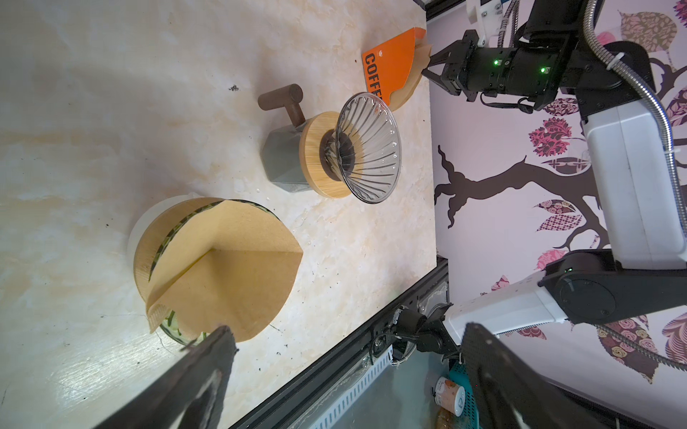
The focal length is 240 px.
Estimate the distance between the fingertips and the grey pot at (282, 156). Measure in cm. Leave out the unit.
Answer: 24.9
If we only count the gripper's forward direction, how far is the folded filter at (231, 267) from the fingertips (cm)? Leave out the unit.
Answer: 10.7
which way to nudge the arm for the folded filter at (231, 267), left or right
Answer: left
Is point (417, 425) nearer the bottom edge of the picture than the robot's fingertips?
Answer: yes
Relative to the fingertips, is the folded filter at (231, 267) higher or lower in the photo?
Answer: higher
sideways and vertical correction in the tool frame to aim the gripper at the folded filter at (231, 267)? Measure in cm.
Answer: 10.1 to the left, then 5.5 down
